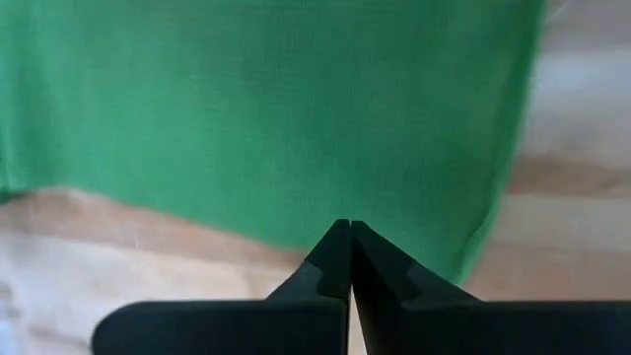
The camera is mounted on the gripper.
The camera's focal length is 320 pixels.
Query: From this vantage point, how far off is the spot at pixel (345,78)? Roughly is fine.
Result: Looks like 0.11 m.
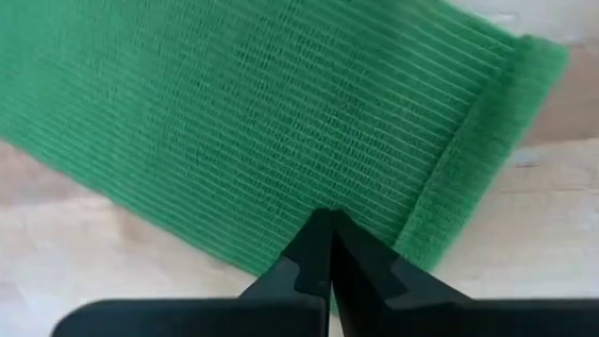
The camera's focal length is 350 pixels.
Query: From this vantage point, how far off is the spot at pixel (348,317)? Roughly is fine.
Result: Looks like 0.08 m.
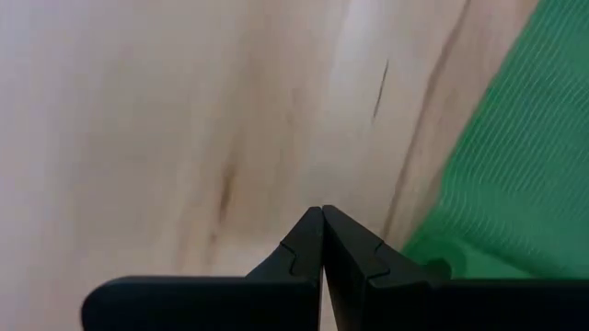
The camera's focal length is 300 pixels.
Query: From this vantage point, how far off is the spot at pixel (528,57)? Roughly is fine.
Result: Looks like 0.11 m.
